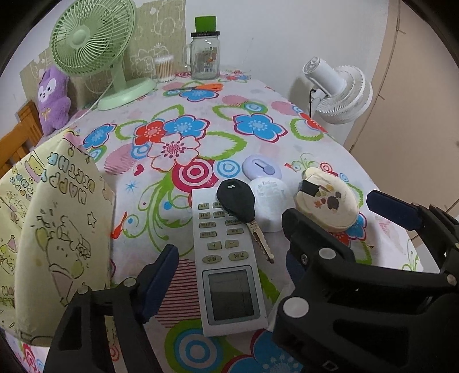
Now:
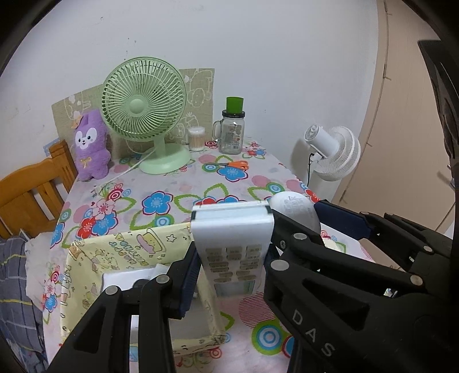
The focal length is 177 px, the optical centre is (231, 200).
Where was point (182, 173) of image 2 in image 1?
[137, 102]
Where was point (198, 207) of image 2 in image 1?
moved
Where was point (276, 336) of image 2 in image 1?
[212, 351]
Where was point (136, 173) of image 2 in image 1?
[93, 113]
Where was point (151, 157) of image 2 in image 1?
[110, 93]
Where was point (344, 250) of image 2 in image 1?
[361, 199]
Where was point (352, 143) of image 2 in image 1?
[362, 83]
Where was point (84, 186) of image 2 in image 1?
[45, 139]
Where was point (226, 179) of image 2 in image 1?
[187, 100]
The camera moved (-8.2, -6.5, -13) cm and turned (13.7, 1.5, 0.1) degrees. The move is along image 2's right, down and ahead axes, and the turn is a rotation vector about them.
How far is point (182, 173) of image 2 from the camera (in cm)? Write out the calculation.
In image 1: (137, 102)
Lens distortion: too large to triangulate
Depth ≈ 47.8 cm
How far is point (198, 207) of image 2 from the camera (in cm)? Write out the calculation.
In image 1: it moved, so can't triangulate
Depth ≈ 9.7 cm
